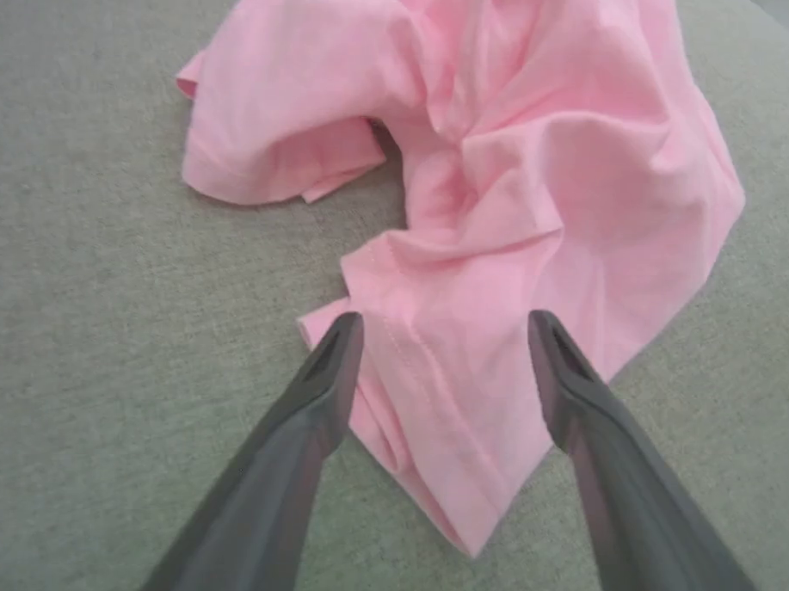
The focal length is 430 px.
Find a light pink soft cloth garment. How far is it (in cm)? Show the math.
Pixel: (535, 100)
Edges: (347, 285), (684, 59)
Size in pixels = sqrt((684 - 347)**2 + (285 - 59)**2) = 406 px
Real size ~ 15.4 cm
Distance from the camera = focal length * real size / size in pixels = 430 * 15.4 / 406 = 16.3 cm
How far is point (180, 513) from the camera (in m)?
0.113
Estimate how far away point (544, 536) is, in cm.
13.5
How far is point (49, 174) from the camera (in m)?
0.150
